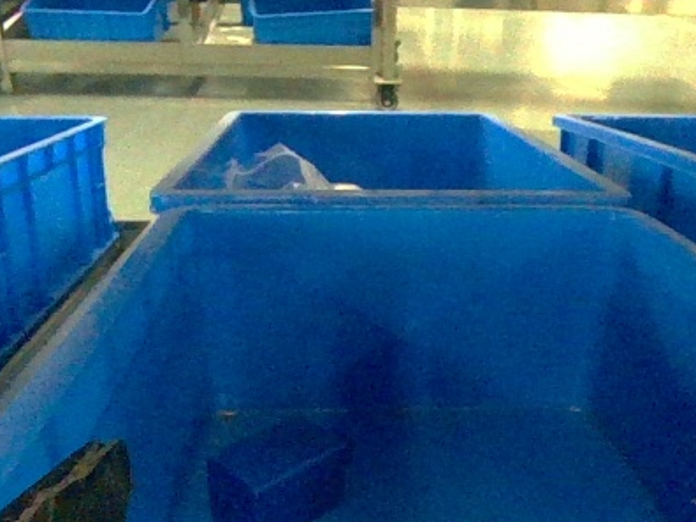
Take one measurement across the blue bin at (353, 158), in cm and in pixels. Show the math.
Physical span ~ 34.3 cm
Endpoints: (181, 162), (560, 155)
Span in pixels = sqrt((560 - 181)**2 + (162 - 155)**2) = 379 px
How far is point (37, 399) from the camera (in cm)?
23.6
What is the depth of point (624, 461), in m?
0.466
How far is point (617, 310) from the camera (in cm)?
47.3
